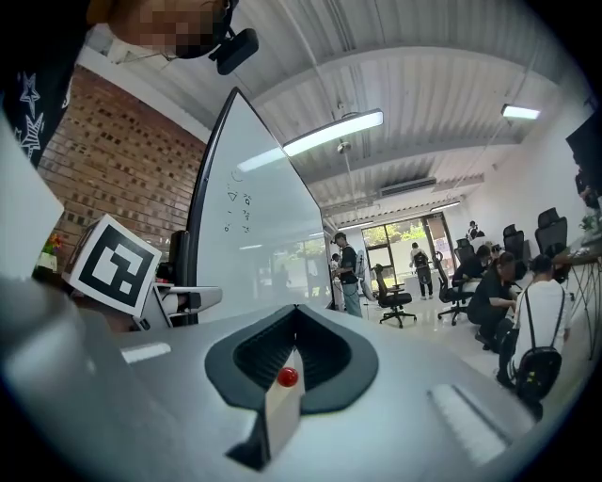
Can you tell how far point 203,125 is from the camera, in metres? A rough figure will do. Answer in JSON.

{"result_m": 1.04}

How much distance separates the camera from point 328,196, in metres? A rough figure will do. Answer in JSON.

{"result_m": 2.89}

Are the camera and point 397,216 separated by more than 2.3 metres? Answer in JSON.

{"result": true}

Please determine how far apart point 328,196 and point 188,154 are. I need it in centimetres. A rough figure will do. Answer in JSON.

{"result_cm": 251}

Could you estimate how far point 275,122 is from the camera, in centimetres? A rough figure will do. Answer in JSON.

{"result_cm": 133}

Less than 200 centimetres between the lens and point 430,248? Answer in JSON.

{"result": false}

